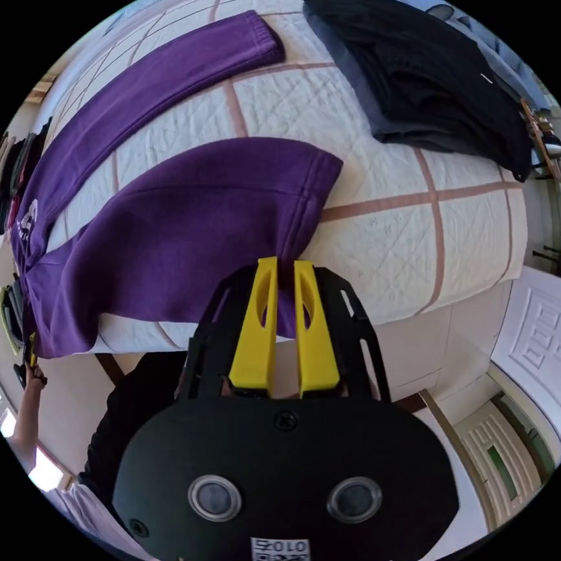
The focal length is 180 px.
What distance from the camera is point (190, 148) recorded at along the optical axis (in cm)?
15.7

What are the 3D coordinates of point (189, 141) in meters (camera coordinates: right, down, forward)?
(-0.103, -0.154, 0.153)

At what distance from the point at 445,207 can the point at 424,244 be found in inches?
2.23

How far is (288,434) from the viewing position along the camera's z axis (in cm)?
4.0

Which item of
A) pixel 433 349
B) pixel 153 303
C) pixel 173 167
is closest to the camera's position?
pixel 173 167

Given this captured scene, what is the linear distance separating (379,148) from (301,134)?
80 millimetres

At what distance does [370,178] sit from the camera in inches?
5.83

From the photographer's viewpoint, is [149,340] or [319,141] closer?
[319,141]

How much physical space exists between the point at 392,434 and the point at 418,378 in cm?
156.7

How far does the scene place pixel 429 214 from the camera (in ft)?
0.49

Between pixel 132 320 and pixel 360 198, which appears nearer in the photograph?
pixel 360 198

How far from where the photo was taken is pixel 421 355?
949 mm

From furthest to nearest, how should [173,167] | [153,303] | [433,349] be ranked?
[433,349] → [153,303] → [173,167]

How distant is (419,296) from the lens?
175 mm

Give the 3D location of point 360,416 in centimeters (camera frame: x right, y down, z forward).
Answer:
(2.4, 4.1, 4.2)

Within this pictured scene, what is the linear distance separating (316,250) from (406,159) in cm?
14.3

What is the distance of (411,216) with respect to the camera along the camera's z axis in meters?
0.15

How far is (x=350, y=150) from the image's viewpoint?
14.4cm

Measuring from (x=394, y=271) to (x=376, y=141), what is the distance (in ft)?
0.46

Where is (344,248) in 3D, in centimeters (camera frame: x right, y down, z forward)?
(6.1, -3.2, 16.7)

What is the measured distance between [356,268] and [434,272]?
102mm

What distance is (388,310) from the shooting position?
7.19 inches

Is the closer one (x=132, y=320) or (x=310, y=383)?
(x=310, y=383)
